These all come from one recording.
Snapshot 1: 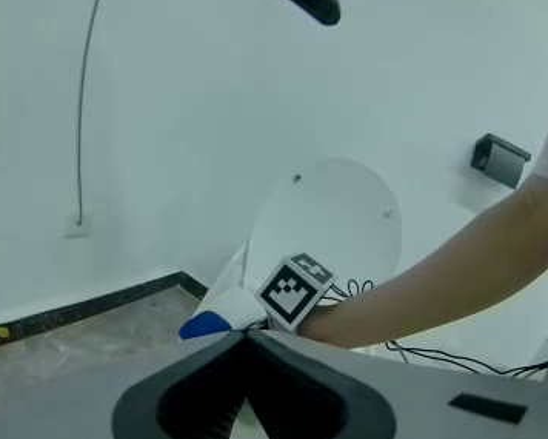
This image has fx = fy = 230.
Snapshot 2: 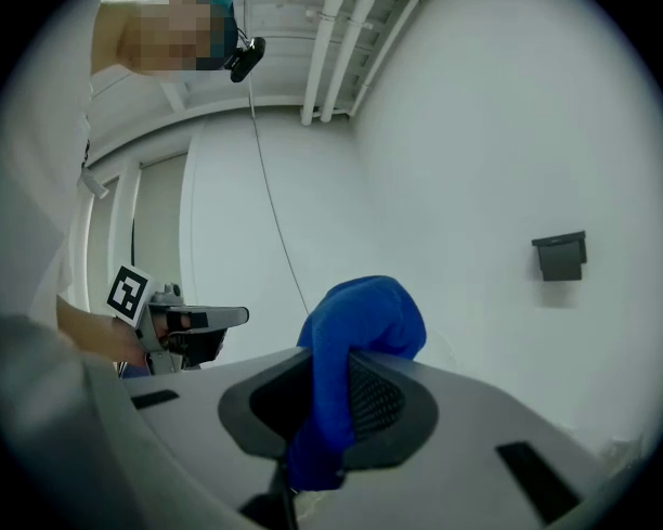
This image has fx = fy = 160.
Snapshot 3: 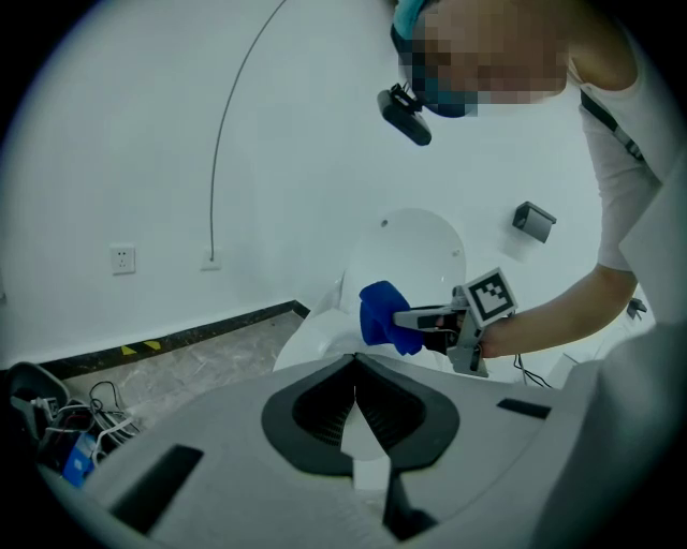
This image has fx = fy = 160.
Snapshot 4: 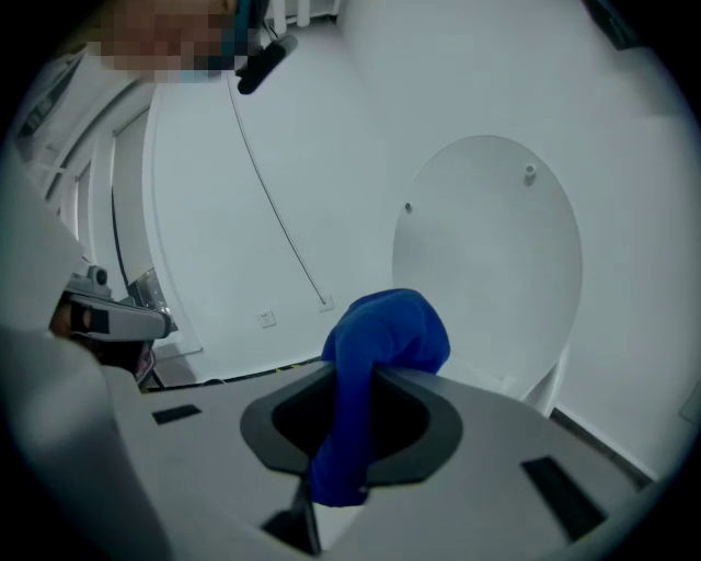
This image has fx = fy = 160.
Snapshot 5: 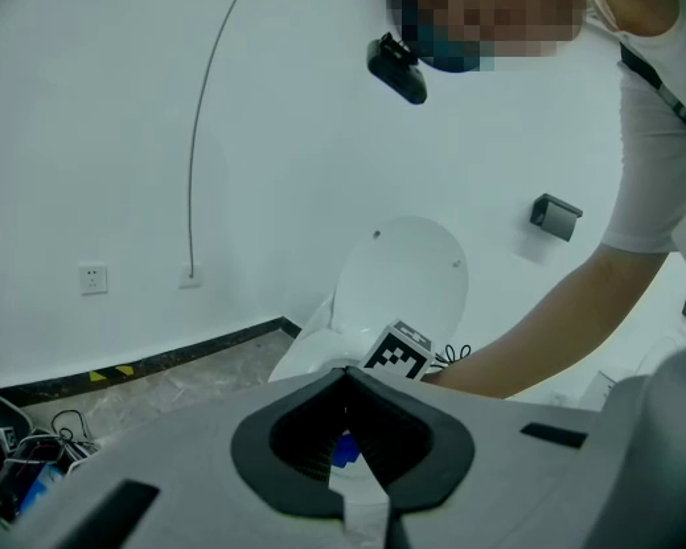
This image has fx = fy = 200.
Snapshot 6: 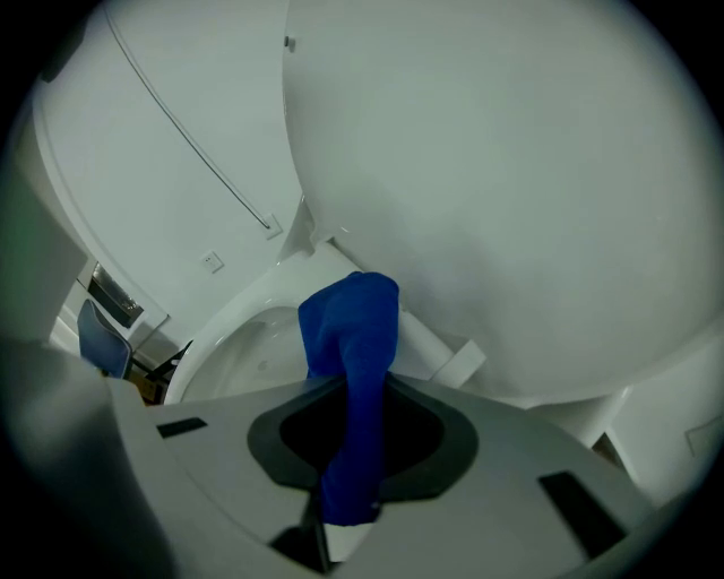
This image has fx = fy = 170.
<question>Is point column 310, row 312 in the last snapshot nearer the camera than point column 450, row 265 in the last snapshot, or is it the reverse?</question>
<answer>point column 450, row 265 in the last snapshot</answer>
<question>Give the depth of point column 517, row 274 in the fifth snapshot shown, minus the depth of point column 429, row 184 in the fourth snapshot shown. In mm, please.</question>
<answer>394 millimeters</answer>
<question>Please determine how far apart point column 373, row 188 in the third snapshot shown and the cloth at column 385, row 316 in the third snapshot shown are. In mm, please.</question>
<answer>774 millimeters</answer>
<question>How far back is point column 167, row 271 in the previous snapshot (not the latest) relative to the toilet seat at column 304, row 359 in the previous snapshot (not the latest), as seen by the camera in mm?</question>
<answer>130 millimeters</answer>
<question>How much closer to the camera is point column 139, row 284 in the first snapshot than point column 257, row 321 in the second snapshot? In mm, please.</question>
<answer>147 millimeters</answer>
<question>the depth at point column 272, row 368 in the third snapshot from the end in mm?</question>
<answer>906 millimeters</answer>
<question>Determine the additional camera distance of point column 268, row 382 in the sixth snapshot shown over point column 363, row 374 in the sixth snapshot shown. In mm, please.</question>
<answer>190 millimeters</answer>
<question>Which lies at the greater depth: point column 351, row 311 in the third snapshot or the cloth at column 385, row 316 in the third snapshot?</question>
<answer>point column 351, row 311 in the third snapshot</answer>
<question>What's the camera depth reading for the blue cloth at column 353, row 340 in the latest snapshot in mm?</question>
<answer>102 millimeters</answer>
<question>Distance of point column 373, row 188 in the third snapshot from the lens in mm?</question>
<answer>815 millimeters</answer>
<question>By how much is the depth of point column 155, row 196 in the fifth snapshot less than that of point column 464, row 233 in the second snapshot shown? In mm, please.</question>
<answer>189 millimeters</answer>
